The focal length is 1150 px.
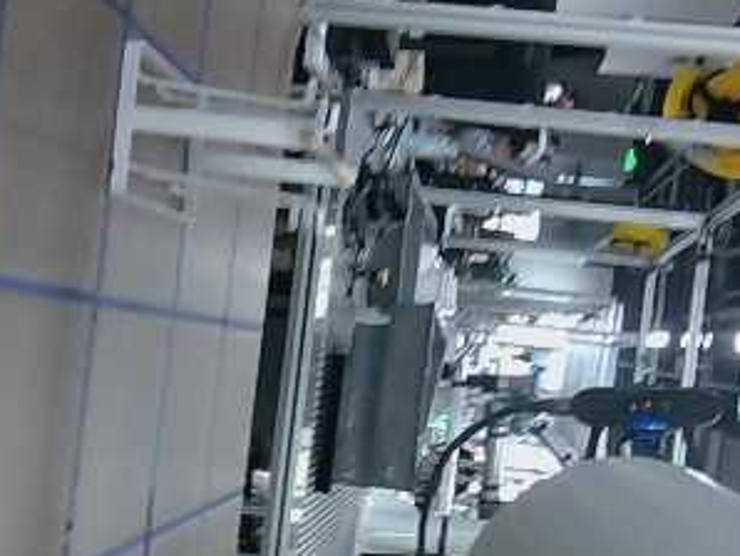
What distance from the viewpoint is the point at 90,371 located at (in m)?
1.051

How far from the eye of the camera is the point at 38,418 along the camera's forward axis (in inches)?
36.87

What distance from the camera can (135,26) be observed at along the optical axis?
110.0cm

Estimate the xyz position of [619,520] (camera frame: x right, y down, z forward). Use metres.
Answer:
(0.037, 0.036, 0.167)

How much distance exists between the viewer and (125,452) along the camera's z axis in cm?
117.2

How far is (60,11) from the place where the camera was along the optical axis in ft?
3.025

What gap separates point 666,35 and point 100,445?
3.639 feet

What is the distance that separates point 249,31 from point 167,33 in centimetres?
35.5

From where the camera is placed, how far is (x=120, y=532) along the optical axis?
1175 mm

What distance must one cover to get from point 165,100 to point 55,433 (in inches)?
15.16

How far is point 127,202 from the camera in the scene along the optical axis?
1116 mm

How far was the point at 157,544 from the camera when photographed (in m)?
1.321

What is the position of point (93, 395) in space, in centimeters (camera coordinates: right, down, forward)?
(-25.7, 11.0, 106.4)

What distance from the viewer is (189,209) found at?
1331 millimetres

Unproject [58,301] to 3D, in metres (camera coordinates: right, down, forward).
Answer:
(-0.259, 0.020, 0.961)

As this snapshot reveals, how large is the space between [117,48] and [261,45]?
584 mm
